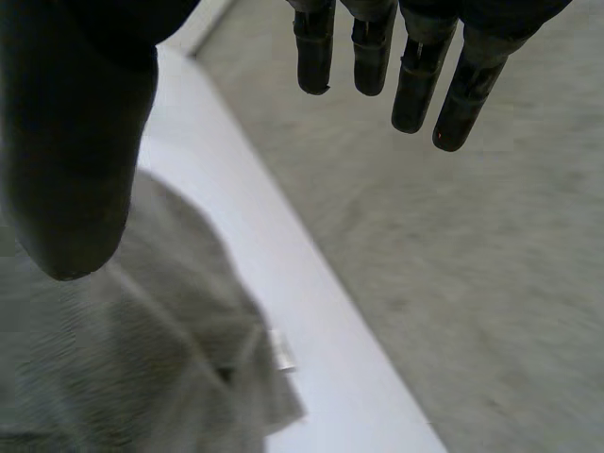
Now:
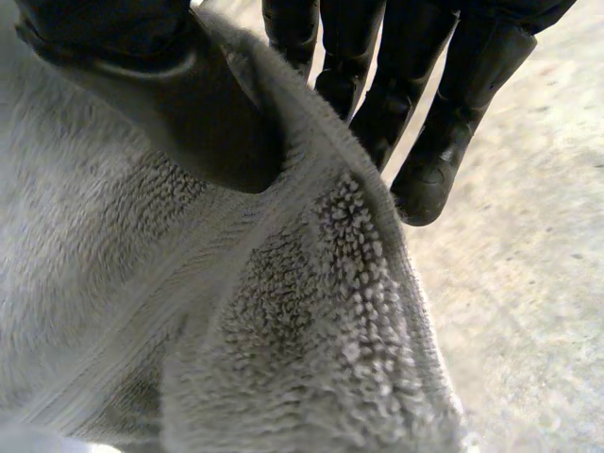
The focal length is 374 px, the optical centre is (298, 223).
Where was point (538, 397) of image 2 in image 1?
out of view
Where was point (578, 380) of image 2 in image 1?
out of view
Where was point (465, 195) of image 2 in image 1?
[571, 185]
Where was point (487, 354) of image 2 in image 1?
[585, 387]
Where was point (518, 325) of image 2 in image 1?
out of view
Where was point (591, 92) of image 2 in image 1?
out of view
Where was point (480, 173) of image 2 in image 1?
[596, 157]
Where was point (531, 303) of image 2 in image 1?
out of view
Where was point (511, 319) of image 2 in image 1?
out of view
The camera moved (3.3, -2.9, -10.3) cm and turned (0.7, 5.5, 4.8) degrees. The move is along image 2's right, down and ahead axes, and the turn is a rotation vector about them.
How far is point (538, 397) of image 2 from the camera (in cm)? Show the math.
Same point in image 1: out of view, so can't triangulate
Depth by eye ≈ 61.2 cm
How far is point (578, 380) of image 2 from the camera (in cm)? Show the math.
Same point in image 1: out of view, so can't triangulate
Depth by eye ≈ 58.8 cm
